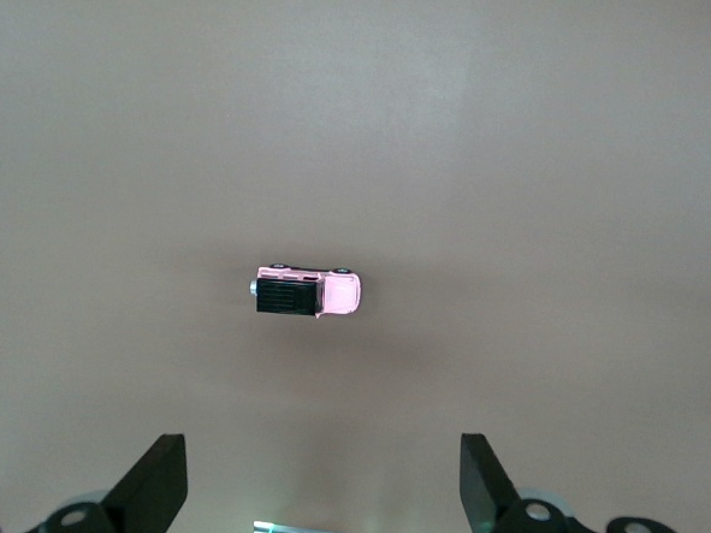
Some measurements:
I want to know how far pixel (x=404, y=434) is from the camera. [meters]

0.64 m

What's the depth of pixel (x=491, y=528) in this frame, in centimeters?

12 cm

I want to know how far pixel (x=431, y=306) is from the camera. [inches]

23 in

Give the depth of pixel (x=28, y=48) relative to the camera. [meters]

0.54 m

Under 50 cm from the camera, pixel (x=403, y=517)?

nope

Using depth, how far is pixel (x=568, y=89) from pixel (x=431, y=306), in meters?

0.30 m

